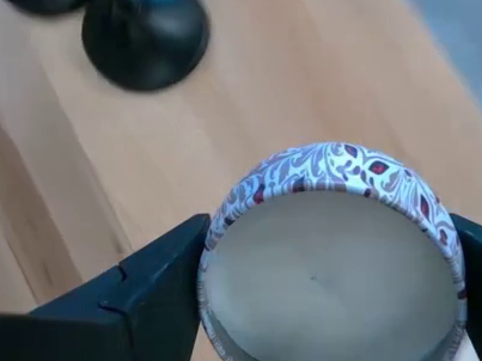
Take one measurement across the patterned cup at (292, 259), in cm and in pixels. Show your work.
True size ≈ 5.5 cm
Edge pixels: (201, 259), (462, 259)
Size in pixels = 462 - 201 = 261 px
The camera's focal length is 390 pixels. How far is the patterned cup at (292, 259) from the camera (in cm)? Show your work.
Distance from the camera = focal length * true size / size in pixels = 390 * 5.5 / 261 = 8.2 cm
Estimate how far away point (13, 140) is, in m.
0.362
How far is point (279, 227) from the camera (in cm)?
8.6
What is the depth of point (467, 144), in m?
0.206
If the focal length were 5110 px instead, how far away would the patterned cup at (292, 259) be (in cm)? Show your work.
Distance from the camera = focal length * true size / size in pixels = 5110 * 5.5 / 261 = 107.7 cm
